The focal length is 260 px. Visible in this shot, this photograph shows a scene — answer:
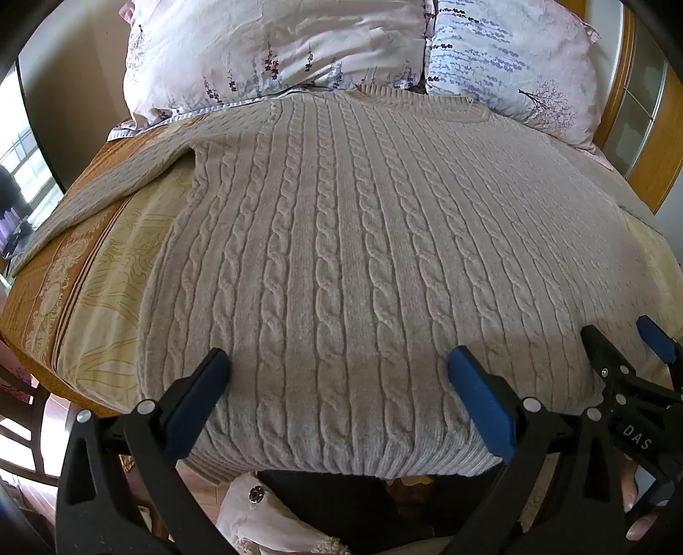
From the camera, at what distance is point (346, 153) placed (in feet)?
0.679

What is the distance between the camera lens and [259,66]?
273 mm

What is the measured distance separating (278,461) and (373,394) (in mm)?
52

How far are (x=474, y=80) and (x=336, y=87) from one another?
216 mm

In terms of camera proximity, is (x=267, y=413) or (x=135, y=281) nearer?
(x=267, y=413)

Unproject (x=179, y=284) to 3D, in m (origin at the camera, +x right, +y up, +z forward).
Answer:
(-0.091, -0.003, 0.130)

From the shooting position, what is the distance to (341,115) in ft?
0.857

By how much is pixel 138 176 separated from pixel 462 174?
0.325 meters

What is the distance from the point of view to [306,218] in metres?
0.158

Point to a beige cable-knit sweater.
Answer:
(341,239)

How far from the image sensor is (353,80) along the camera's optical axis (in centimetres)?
30.6

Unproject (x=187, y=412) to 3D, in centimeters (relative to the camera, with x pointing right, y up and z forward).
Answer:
(-5.3, -4.6, 7.1)

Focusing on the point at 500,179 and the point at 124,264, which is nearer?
the point at 124,264

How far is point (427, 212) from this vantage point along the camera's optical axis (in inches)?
6.43

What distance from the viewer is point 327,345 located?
115 mm

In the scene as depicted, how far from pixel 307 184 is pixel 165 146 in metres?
0.248

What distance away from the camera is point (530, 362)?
10.6 cm

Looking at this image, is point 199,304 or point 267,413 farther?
point 199,304

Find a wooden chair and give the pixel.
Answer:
(37, 435)
